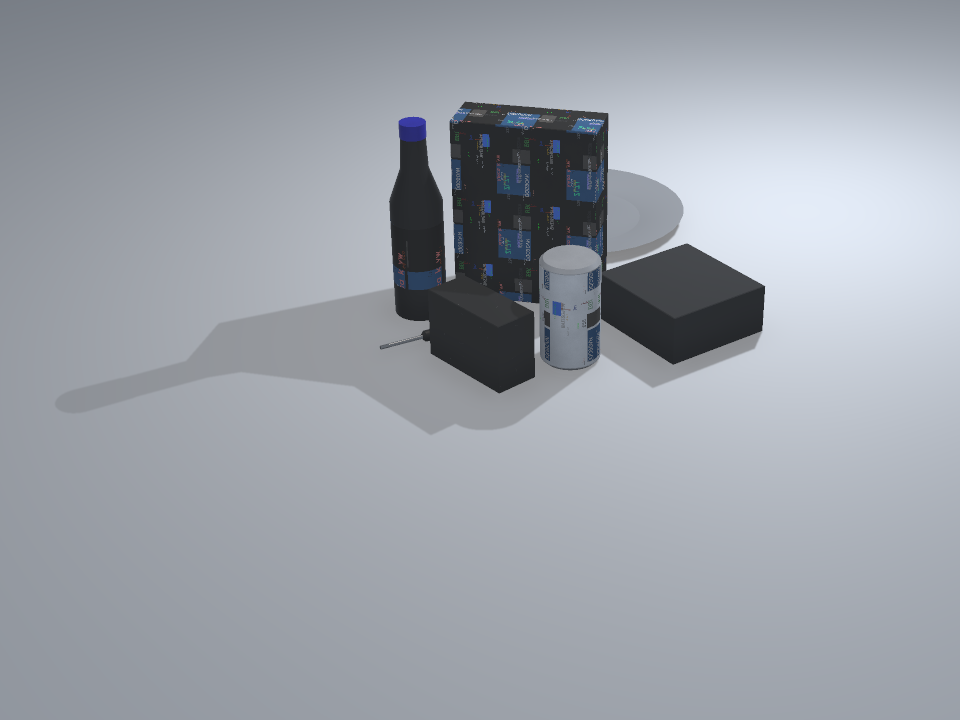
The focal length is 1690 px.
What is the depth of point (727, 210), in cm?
216.6
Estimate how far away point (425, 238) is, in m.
1.880
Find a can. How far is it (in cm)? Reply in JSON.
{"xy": [570, 307], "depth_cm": 178.2}
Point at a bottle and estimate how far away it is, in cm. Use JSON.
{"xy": [416, 225], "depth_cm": 187.0}
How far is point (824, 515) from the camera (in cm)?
157.9
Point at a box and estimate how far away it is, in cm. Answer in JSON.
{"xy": [525, 191], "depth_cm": 189.2}
